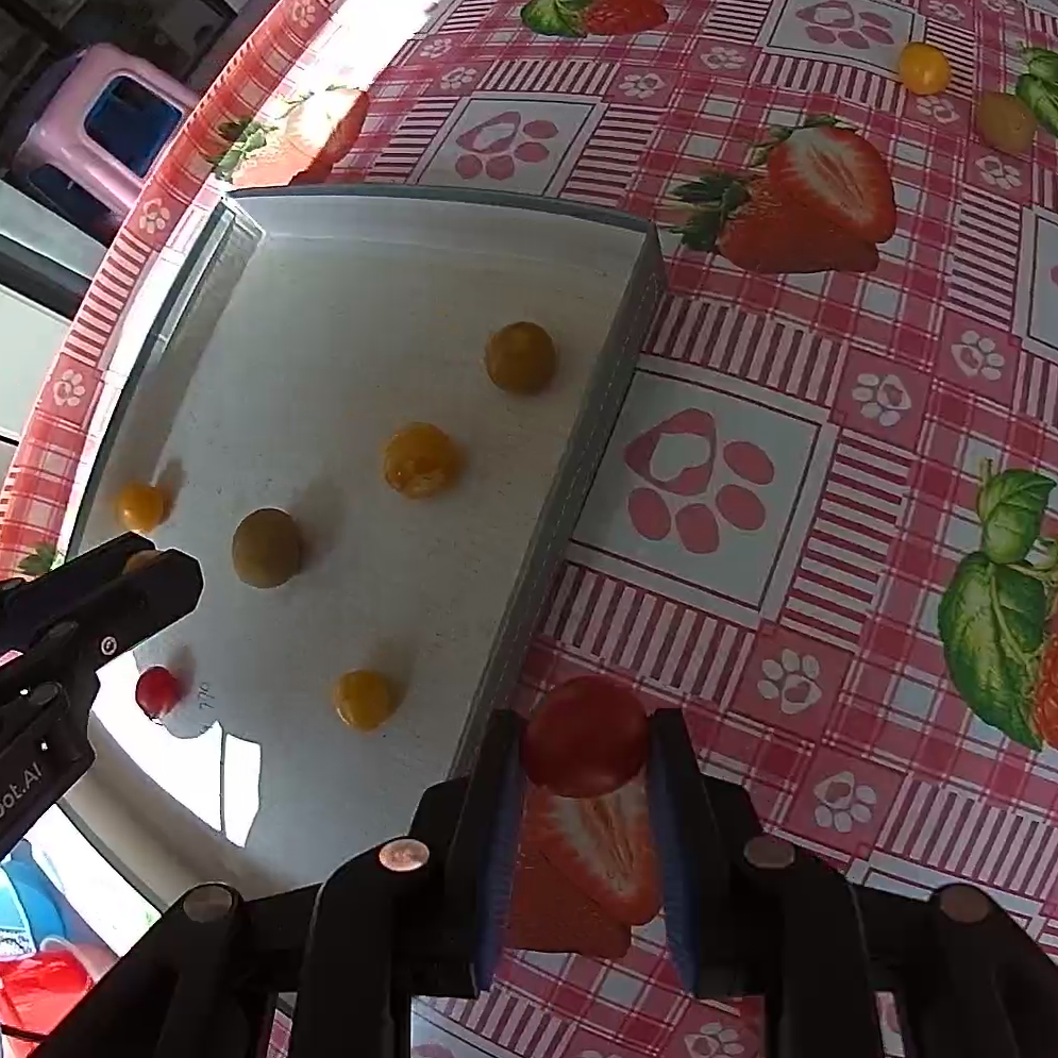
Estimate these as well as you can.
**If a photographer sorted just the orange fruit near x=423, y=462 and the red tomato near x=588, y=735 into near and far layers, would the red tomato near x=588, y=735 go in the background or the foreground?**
the foreground

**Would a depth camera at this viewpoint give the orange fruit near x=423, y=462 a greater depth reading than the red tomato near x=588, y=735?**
yes

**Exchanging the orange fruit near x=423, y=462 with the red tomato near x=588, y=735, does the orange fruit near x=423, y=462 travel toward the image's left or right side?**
right

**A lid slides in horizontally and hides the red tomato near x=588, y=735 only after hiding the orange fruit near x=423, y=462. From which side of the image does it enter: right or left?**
left

